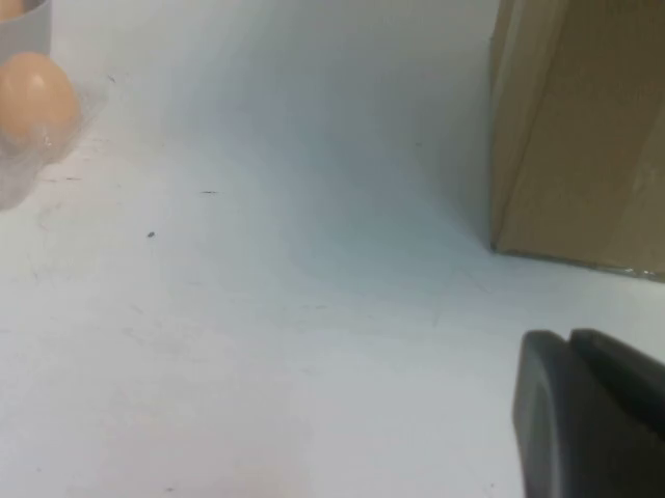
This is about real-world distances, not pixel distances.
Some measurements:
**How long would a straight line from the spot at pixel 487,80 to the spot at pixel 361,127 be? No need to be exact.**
Taking depth into account, the spot at pixel 487,80 and the spot at pixel 361,127 are 12 cm apart.

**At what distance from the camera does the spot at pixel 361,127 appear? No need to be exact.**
Looking through the camera, the spot at pixel 361,127 is about 42 cm away.

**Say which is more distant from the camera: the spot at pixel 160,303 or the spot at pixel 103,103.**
In terms of distance to the camera, between the spot at pixel 160,303 and the spot at pixel 103,103 the larger belongs to the spot at pixel 103,103.

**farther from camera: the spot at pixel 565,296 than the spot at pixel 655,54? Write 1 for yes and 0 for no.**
1

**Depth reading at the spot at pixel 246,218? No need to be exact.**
The distance between the lens and the spot at pixel 246,218 is 34 cm.

